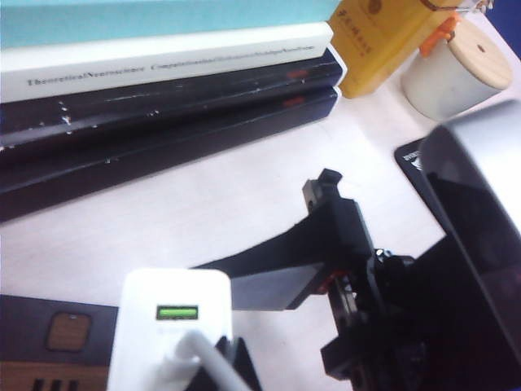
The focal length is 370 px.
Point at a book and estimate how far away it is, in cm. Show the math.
Location: (164, 61)
Edge pixels: (163, 35), (167, 80)
Span in the image = sqrt((167 - 163)^2 + (80 - 35)^2) = 45 px
Physical span ≈ 2.6 cm
Depth = focal length * physical span / span in the image = 370 * 2.6 / 45 = 21.4 cm
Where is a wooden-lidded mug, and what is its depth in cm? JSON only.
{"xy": [456, 68], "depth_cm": 37.8}
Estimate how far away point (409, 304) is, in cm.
14.0
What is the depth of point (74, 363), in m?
0.157
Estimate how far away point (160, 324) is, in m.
0.107
